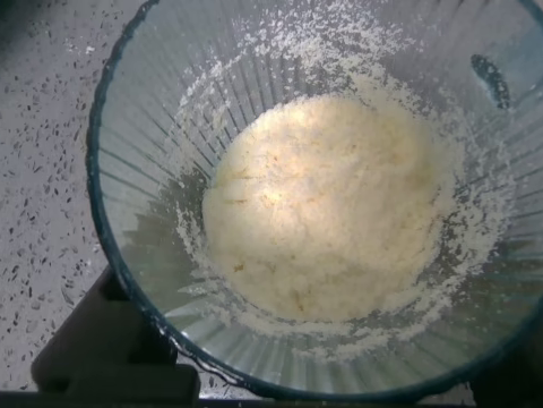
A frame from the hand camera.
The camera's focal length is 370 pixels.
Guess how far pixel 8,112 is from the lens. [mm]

Approximately 193mm.

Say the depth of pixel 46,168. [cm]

Approximately 18.3cm.

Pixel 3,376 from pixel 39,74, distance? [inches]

Approximately 5.8in.

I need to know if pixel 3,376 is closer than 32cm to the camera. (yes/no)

Yes.

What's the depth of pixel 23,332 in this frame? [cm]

Approximately 16.5cm.

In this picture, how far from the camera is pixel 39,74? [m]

Approximately 0.197m.

